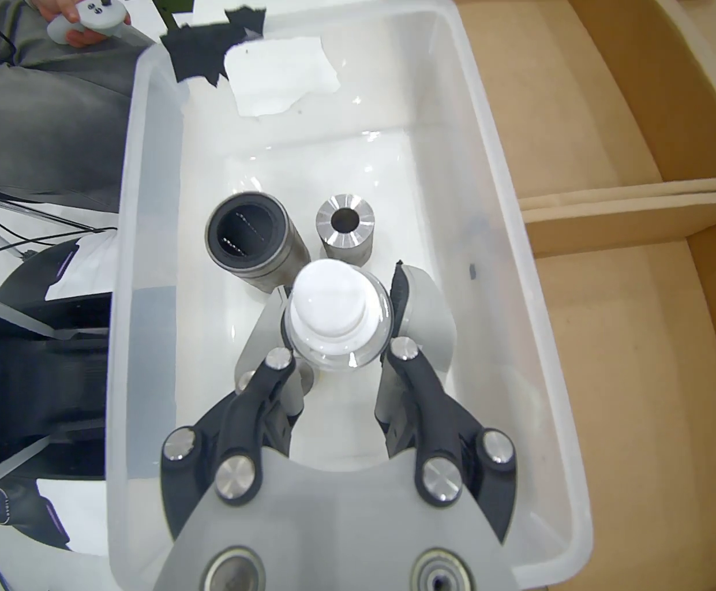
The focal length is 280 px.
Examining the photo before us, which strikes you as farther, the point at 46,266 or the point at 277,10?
the point at 46,266

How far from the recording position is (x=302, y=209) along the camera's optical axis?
0.23 metres

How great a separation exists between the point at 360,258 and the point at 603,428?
21.4 centimetres

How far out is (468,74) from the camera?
13.9 cm

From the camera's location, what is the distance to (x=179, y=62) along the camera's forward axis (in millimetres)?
160

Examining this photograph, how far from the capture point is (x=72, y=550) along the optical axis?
14.97 inches

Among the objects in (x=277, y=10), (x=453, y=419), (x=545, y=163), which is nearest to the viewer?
(x=453, y=419)

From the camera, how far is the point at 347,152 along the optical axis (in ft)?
0.79

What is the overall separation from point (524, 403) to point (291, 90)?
0.810ft

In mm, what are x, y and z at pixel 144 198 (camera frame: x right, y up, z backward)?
(-117, 53, -142)

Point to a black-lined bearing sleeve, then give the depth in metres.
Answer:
(254, 242), 0.198 metres

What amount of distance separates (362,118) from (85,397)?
653 millimetres

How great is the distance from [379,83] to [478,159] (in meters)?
0.11

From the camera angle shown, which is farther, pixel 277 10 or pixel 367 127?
pixel 277 10

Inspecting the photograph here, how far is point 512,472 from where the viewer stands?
66 mm

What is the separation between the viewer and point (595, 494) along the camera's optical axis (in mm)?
181

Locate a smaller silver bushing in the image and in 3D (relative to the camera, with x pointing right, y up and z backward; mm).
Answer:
[345, 226], at (-10, 47, -185)

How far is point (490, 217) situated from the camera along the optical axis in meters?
0.14

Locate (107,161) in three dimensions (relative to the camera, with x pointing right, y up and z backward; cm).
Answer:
(-40.5, 21.6, -40.6)
